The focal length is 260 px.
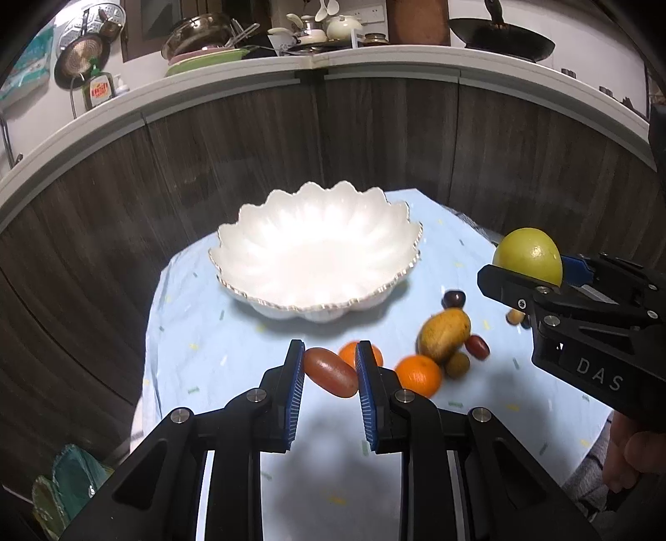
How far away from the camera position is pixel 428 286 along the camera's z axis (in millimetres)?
326

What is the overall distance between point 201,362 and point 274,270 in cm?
17.0

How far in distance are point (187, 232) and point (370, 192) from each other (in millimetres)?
387

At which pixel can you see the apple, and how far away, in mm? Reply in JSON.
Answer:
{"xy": [528, 256], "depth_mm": 106}

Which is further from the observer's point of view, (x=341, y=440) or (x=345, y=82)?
(x=345, y=82)

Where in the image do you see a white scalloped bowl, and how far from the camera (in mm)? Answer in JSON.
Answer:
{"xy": [316, 258], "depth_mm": 382}

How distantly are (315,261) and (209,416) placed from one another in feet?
1.045

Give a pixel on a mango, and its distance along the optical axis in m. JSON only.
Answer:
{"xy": [443, 335], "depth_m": 0.236}

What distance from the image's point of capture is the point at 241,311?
0.322 meters

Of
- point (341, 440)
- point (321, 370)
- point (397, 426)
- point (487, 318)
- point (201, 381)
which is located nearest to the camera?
point (397, 426)

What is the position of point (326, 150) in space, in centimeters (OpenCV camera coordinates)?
(-0.9, -37.9, 66.5)

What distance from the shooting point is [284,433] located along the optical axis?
6.2cm

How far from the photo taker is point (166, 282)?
36.9cm

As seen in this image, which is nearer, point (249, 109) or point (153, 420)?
point (153, 420)

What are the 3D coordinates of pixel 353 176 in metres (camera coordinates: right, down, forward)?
(0.066, -0.294, 0.665)

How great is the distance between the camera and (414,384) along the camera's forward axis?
0.667 ft

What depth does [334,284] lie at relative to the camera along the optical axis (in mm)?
340

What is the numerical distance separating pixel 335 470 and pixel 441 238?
1.214 ft

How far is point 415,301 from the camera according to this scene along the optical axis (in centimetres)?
31.3

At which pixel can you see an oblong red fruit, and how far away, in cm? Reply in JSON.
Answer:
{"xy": [331, 373], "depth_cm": 10.8}

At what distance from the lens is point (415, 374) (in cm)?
20.7
